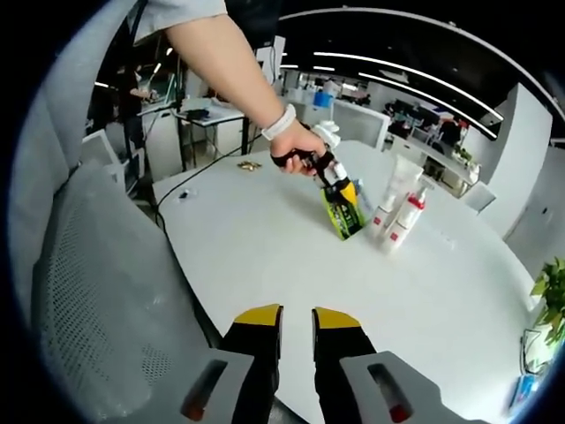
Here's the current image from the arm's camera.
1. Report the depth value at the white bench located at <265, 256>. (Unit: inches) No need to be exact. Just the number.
12
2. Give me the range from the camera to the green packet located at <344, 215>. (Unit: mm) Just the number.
385
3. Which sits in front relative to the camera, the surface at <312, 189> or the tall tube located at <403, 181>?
tall tube located at <403, 181>
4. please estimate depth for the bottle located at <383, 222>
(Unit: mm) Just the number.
340
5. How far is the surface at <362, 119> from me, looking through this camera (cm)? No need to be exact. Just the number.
105
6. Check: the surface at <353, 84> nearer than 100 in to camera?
no
